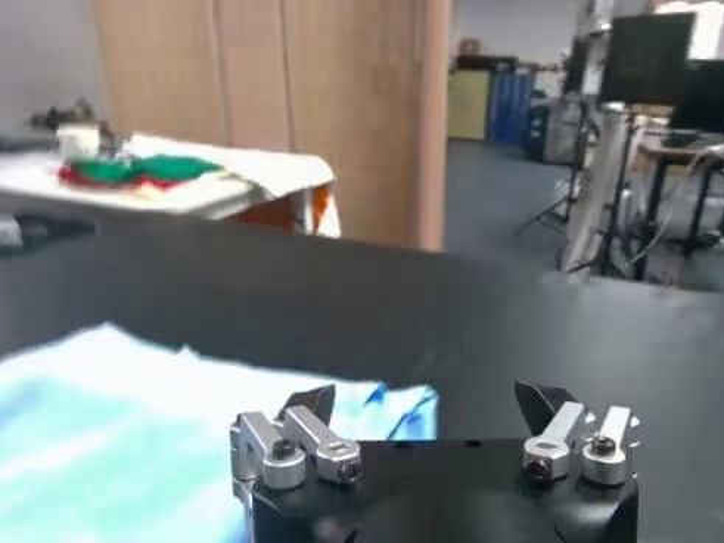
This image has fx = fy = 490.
i need the depth for the point at (127,84)
Use m. Answer: ~2.18 m
between the point at (528,213) and the point at (134,155) which is further from camera Answer: The point at (528,213)
Tell me the distance between the camera and the point at (248,173). Use m. Answer: ~1.08 m
Depth reading at the point at (105,276) (m)? Answer: ~0.56 m
